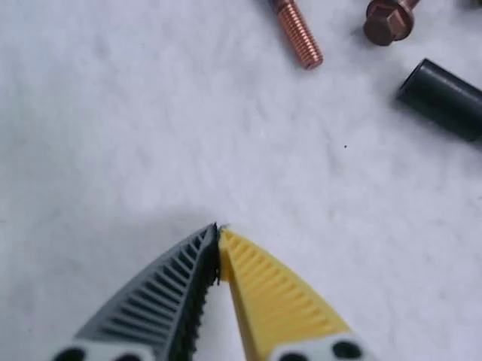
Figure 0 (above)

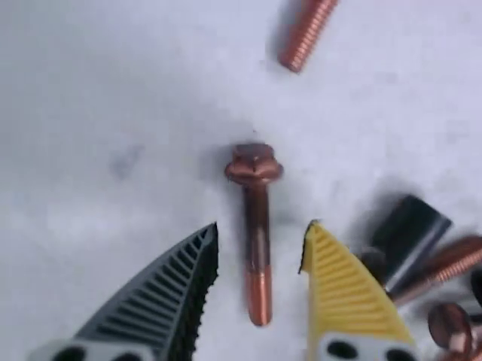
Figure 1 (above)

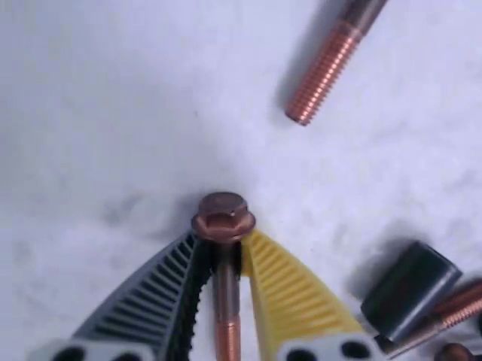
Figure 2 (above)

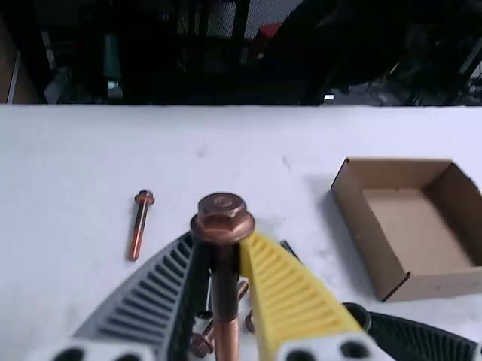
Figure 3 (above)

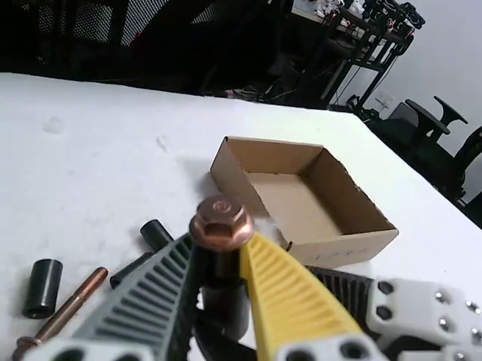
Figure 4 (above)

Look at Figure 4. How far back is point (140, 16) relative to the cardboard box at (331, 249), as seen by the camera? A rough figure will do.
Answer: 25 centimetres
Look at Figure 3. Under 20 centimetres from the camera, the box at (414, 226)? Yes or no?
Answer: No
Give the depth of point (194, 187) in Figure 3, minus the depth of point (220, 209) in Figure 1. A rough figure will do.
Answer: 25 centimetres
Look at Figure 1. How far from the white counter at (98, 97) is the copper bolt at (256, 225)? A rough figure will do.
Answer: 7 centimetres
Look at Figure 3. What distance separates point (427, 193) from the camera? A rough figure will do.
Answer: 44 centimetres
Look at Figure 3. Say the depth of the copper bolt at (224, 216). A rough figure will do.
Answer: 11 centimetres
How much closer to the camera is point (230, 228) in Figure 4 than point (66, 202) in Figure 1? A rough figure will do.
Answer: 2 centimetres
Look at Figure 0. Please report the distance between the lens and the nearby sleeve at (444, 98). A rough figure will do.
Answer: 13 centimetres
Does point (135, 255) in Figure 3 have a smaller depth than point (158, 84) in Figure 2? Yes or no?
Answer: No
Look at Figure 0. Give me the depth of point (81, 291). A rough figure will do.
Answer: 15 centimetres
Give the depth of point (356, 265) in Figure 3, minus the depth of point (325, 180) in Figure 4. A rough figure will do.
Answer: -9 centimetres
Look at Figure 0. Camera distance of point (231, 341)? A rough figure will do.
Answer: 14 centimetres
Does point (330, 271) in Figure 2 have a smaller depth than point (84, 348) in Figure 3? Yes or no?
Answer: No
